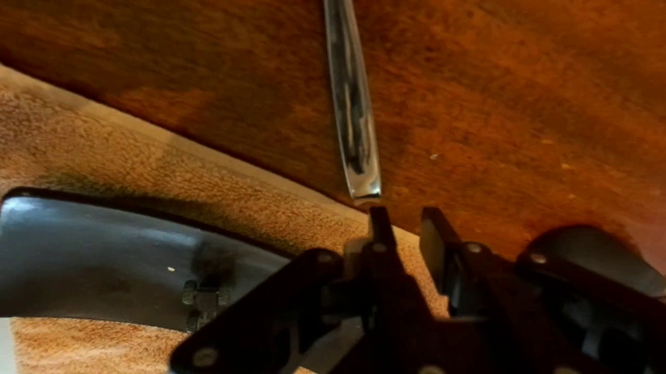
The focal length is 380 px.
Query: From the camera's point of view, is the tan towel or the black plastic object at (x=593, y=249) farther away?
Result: black plastic object
